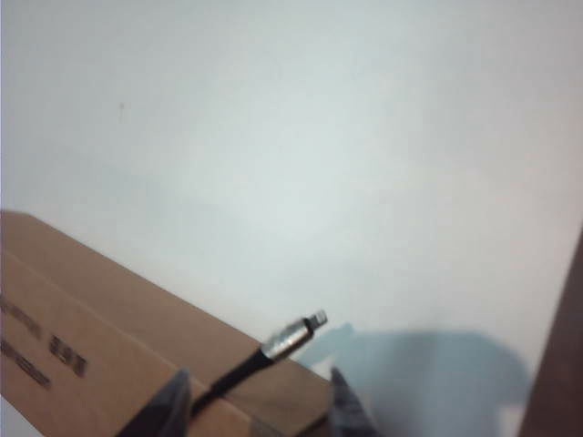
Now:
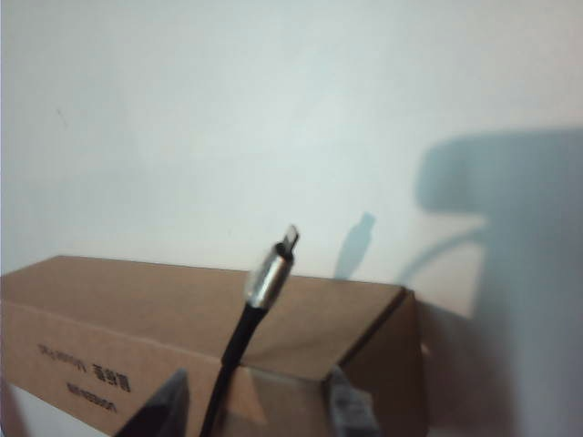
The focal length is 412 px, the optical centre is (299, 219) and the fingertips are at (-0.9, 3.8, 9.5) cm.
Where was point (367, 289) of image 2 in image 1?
[323, 384]
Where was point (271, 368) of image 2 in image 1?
[249, 411]
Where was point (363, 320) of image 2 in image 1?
[320, 406]
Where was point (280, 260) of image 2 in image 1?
[305, 331]
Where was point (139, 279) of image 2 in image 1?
[120, 279]
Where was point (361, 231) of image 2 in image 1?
[336, 336]
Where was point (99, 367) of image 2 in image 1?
[59, 341]
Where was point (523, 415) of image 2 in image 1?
out of view
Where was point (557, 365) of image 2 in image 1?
out of view
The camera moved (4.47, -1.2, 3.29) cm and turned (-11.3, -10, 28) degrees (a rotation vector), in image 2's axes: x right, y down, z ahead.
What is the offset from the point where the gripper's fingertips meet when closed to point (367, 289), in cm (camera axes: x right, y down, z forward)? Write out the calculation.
In image 1: (323, 384)
Lens distortion: small
With the camera's turn undone = (323, 384) rotated by (11.3, 10, -28) degrees = (446, 256)
Shift in x = 446 − 367 = 79 px
Pixels from centre = 446 − 299 = 147 px
Depth = (focal length × move right − pixels from centre × move ahead) / shift = (412 × 4.47 − 147 × 3.29) / 79 = (1841.64 − 483.63) / 79 = 1358.01 / 79 = 17.2 cm
Right of the camera = (x − centre x) × depth / focal length = (367 − 299) × 17.2 / 412 = 2.8 cm
Down from the camera = (y − centre y) × depth / focal length = (289 − 219) × 17.2 / 412 = 2.9 cm
Offset = (right, down, depth) − fingertips = (2.8, 2.9, 17.2) − (-0.9, 3.8, 9.5) = (3.7, -0.9, 7.7) cm
Is that point where the fingertips would close? no
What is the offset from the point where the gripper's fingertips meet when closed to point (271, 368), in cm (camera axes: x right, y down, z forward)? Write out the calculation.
In image 1: (249, 411)
Lens distortion: small
With the camera's turn undone = (249, 411) rotated by (11.3, 10, -28) degrees = (391, 308)
Shift in x = 391 − 271 = 120 px
Pixels from centre = 391 − 299 = 92 px
Depth = (focal length × move right − pixels from centre × move ahead) / shift = (412 × 4.47 − 92 × 3.29) / 120 = (1841.64 − 302.68) / 120 = 1538.96 / 120 = 12.8 cm
Right of the camera = (x − centre x) × depth / focal length = (271 − 299) × 12.8 / 412 = -0.9 cm
Down from the camera = (y − centre y) × depth / focal length = (368 − 219) × 12.8 / 412 = 4.6 cm
Offset = (right, down, depth) − fingertips = (-0.9, 4.6, 12.8) − (-0.9, 3.8, 9.5) = (0.0, 0.8, 3.3) cm
Is that point where the fingertips would close? no
